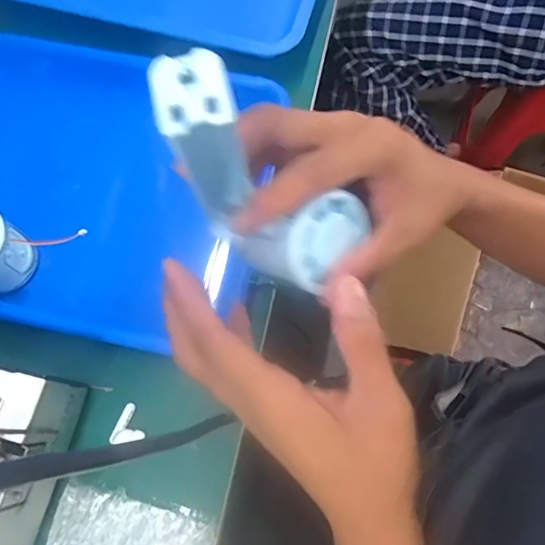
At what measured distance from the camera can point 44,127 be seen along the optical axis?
0.446 m

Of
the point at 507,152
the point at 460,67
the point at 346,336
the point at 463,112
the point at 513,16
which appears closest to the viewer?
the point at 346,336

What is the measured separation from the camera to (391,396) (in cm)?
21.7

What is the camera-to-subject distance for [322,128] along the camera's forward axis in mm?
256

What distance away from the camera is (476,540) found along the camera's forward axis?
33.5 cm

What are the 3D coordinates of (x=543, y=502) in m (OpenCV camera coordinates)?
(0.167, 0.142, 0.291)

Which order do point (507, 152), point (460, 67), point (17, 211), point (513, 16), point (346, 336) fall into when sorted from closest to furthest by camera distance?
point (346, 336) < point (17, 211) < point (513, 16) < point (460, 67) < point (507, 152)

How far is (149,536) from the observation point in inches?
12.91

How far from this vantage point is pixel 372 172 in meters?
0.253

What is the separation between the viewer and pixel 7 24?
44.4cm

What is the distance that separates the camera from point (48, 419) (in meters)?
0.313

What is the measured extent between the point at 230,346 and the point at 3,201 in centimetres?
32.5

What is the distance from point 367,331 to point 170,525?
0.722 feet

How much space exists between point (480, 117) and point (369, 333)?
4.162ft

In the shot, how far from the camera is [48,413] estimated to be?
314 millimetres

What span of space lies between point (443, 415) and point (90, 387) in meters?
0.331

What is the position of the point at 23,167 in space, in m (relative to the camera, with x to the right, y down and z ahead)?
(-0.235, -0.099, 0.444)

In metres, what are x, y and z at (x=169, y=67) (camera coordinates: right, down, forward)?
(-0.037, -0.074, 0.171)

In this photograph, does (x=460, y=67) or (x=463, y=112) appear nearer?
(x=460, y=67)

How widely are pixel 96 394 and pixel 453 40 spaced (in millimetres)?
743

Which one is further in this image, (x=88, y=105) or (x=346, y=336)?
(x=88, y=105)

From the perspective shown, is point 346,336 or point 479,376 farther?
point 479,376

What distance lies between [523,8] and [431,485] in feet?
2.253
